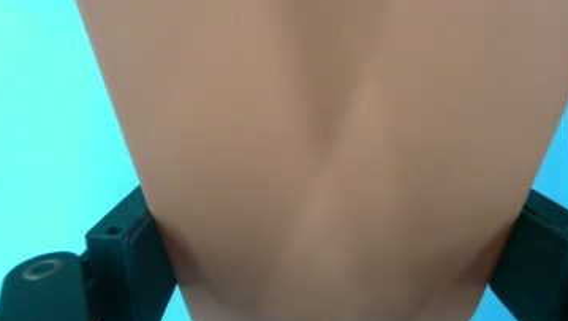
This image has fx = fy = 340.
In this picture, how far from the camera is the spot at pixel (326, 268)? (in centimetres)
From the lens, the spot at pixel (326, 268) is about 7.0 cm away.
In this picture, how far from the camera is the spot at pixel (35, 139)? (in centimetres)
From the lens, the spot at pixel (35, 139) is about 19.2 cm away.
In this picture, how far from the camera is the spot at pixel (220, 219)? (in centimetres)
From the lens, the spot at pixel (220, 219) is about 6.3 cm away.
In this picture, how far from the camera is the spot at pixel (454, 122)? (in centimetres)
From the lens, the spot at pixel (454, 122) is about 5.0 cm away.
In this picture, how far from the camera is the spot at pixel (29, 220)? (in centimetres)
From the lens, the spot at pixel (29, 220) is about 18.5 cm away.
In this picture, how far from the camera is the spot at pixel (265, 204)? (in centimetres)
From the lens, the spot at pixel (265, 204) is about 6.0 cm away.
